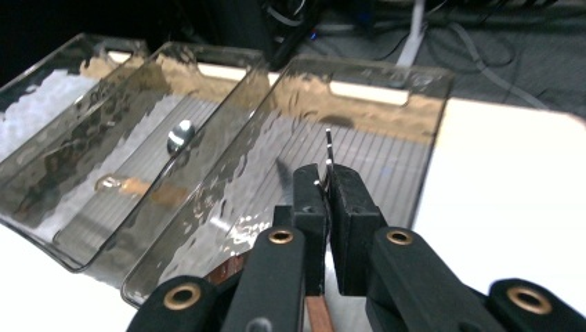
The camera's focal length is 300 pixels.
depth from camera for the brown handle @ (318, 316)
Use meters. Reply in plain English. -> The brown handle @ (318, 316) sits about 0.21 m away.
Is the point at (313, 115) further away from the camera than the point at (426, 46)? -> Nope.
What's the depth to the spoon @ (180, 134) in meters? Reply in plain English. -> Looks like 0.36 m.
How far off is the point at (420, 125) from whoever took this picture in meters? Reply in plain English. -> Close to 0.30 m.
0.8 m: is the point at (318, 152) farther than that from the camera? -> Nope.
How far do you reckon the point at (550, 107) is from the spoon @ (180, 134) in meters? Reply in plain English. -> Somewhere around 1.35 m.
